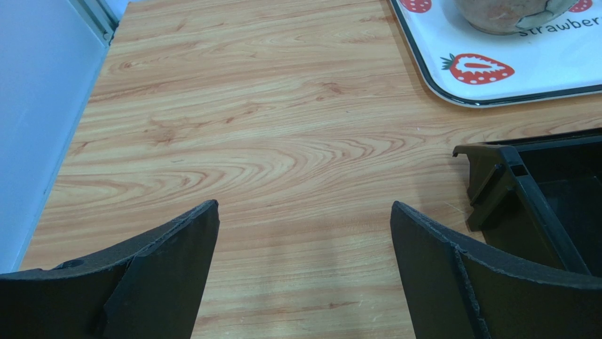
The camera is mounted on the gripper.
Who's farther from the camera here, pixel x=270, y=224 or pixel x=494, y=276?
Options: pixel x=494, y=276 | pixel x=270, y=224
pixel x=270, y=224
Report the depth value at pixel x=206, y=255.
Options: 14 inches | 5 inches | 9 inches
5 inches
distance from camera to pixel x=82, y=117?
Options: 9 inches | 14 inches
14 inches
